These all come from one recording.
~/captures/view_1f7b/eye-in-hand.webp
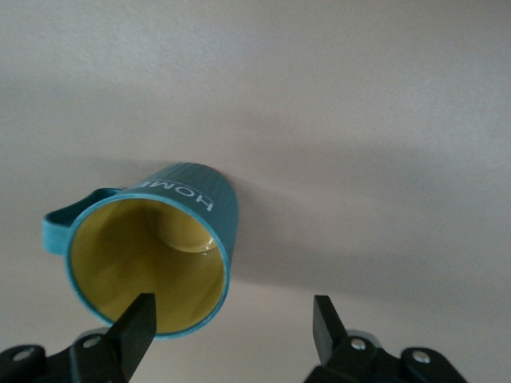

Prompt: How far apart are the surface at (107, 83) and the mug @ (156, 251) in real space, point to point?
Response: Close to 127 millimeters.

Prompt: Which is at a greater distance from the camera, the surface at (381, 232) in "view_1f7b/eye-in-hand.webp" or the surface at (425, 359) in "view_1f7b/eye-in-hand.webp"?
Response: The surface at (381, 232) in "view_1f7b/eye-in-hand.webp" is farther.

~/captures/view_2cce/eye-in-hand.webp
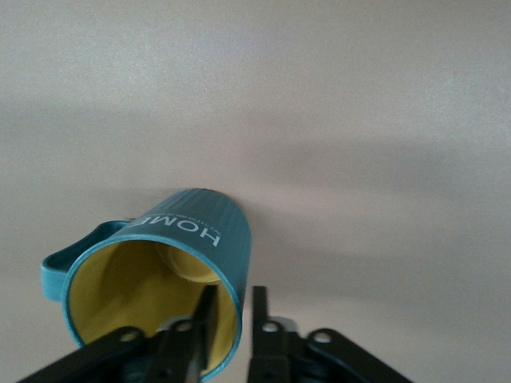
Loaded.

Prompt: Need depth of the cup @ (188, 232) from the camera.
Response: I'd say 140 millimeters.

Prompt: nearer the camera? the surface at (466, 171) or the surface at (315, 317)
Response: The surface at (466, 171), I think.

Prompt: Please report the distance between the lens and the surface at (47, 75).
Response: It's 208 millimeters away.

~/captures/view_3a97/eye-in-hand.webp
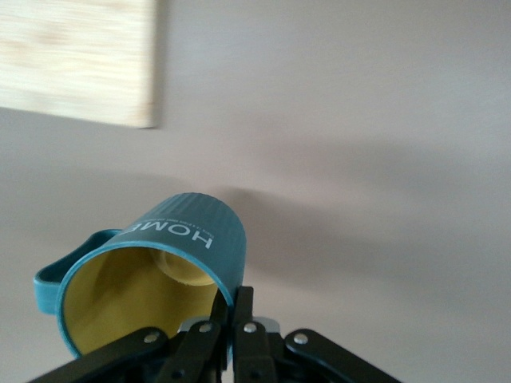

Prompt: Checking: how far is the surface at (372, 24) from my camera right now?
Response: I'd estimate 233 millimeters.

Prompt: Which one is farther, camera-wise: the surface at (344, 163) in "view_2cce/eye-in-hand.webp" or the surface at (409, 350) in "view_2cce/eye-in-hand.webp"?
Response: The farther one is the surface at (409, 350) in "view_2cce/eye-in-hand.webp".

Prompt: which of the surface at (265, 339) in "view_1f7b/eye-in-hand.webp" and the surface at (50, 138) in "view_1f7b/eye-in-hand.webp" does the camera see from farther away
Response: The surface at (265, 339) in "view_1f7b/eye-in-hand.webp" is further.

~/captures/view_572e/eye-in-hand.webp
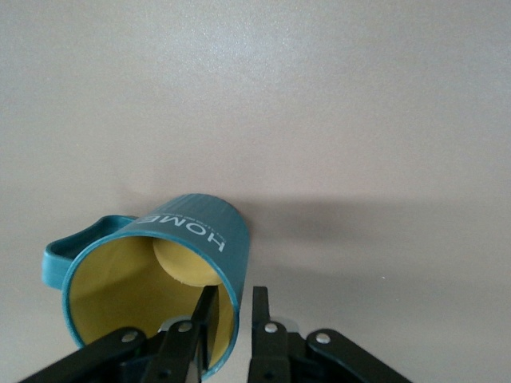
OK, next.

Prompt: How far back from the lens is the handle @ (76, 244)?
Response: Approximately 177 millimeters.

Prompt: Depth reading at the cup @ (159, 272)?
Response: Maybe 216 millimeters.

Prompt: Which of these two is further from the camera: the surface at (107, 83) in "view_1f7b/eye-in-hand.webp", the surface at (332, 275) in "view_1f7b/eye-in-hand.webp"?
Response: The surface at (332, 275) in "view_1f7b/eye-in-hand.webp", by depth.

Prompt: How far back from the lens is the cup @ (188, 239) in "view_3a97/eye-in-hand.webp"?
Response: About 134 millimeters.

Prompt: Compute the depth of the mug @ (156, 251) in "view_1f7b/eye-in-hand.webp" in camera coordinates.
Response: The mug @ (156, 251) in "view_1f7b/eye-in-hand.webp" sits about 235 millimeters away.

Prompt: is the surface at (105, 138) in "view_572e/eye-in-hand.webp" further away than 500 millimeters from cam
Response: no

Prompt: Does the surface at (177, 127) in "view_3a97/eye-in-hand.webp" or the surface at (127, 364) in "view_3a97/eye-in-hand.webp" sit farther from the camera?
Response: That's the surface at (177, 127) in "view_3a97/eye-in-hand.webp".

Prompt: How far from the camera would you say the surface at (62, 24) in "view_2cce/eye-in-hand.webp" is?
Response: 199 millimeters, roughly.

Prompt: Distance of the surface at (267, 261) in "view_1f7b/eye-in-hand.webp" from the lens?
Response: About 255 millimeters from the camera.

